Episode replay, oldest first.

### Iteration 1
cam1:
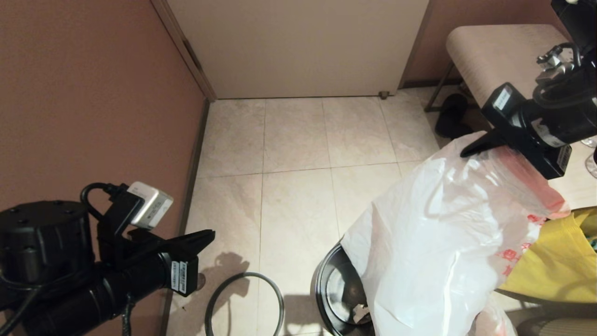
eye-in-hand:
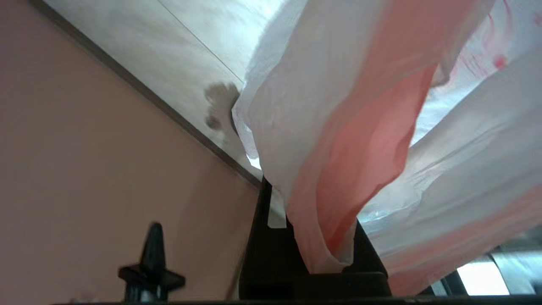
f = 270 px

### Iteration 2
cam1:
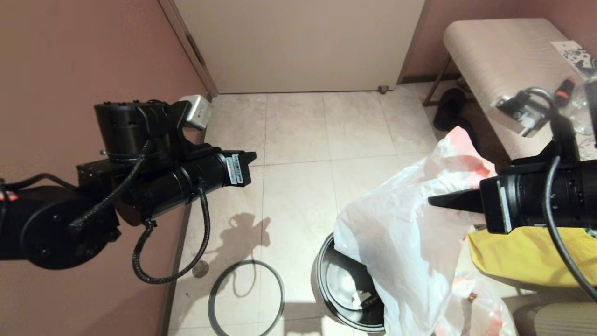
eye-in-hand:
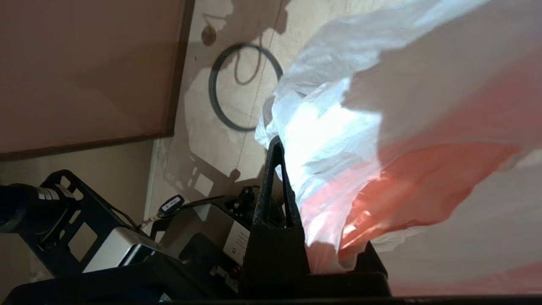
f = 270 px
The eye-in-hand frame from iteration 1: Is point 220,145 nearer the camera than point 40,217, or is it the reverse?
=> Point 40,217 is in front.
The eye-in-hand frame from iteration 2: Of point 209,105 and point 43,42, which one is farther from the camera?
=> I'd go with point 209,105.
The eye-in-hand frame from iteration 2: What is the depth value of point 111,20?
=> Approximately 67.8 cm.
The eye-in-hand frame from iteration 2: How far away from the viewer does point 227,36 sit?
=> I'd say 80.8 cm.
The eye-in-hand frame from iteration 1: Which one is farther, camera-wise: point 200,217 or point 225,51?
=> I think point 200,217.
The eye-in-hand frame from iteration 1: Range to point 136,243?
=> The camera is 75.8 cm from point 136,243.
